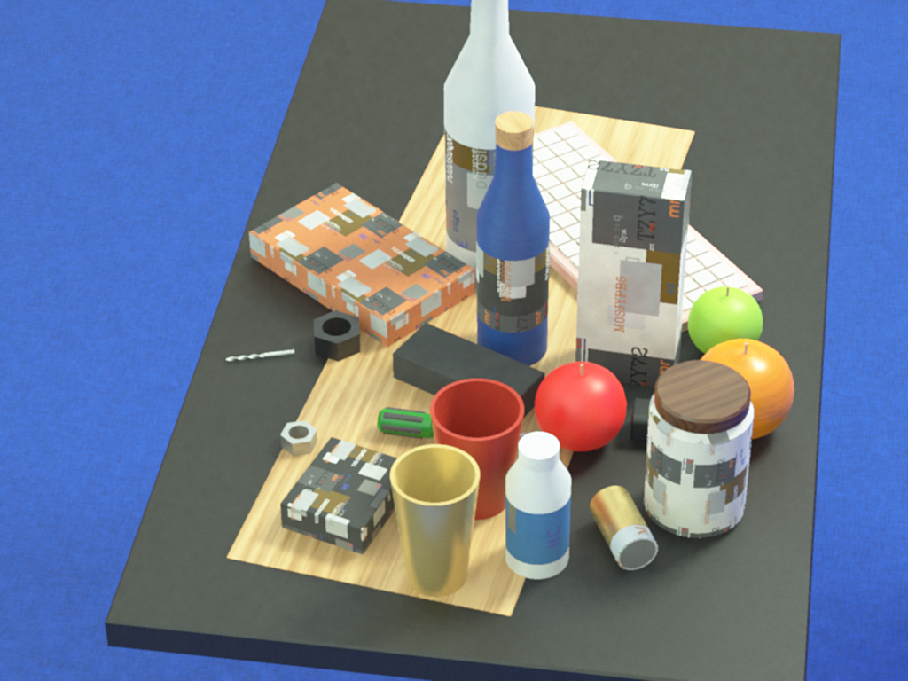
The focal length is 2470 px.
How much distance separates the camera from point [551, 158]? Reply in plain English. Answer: Looks like 2.28 m.
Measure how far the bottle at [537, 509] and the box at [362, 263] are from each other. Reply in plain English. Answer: Close to 0.39 m.
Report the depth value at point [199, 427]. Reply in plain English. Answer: It's 2.02 m away.
